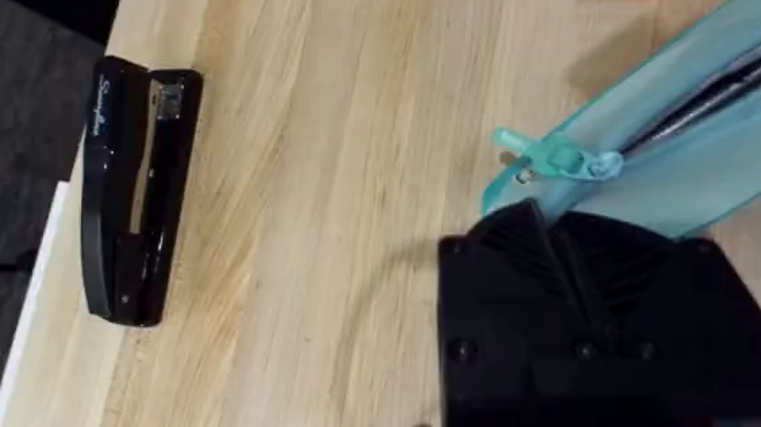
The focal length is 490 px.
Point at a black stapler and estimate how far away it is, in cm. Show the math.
Location: (145, 102)
Edge pixels: (106, 319), (150, 71)
Size in pixels = √((150 − 106)² + (319 − 71)²) = 252 px
Physical size ≈ 16.5 cm
Depth = focal length × physical size / size in pixels = 490 × 16.5 / 252 = 32.1 cm
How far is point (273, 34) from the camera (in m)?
0.361
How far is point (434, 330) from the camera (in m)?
0.293
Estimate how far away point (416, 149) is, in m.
0.315
